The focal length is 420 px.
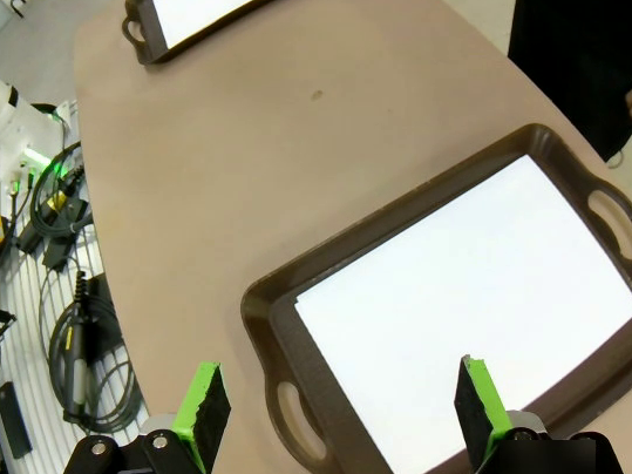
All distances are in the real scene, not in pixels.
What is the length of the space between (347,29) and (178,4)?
0.360 metres

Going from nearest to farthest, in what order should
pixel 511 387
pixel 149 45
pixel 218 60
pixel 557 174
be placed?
pixel 511 387, pixel 557 174, pixel 218 60, pixel 149 45

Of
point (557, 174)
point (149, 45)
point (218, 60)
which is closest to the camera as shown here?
point (557, 174)

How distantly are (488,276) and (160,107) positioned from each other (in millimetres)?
514

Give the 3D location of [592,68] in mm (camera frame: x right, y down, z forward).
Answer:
(440, -273, 539)

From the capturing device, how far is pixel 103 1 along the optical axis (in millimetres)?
2544

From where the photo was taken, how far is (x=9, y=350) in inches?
28.00

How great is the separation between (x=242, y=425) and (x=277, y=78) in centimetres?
44.1

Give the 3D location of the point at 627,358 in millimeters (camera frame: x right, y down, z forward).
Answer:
(307, 121, 326)

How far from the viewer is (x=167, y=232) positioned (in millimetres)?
514

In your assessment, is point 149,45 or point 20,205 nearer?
point 149,45

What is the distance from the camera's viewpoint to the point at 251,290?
42.5 cm

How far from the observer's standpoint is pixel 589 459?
7.1 centimetres

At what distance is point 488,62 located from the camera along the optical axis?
1.588ft

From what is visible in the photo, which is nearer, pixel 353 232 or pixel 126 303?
pixel 353 232

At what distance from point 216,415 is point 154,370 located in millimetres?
385

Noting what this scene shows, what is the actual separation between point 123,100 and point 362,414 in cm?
59.4

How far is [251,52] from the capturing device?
58.8 centimetres

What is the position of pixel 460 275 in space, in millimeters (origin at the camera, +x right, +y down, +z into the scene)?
(142, 38, 401)

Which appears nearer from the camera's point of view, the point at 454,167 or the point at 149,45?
the point at 454,167

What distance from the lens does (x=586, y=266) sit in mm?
368

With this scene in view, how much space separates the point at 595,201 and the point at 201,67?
57.1cm

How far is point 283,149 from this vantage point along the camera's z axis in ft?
1.676
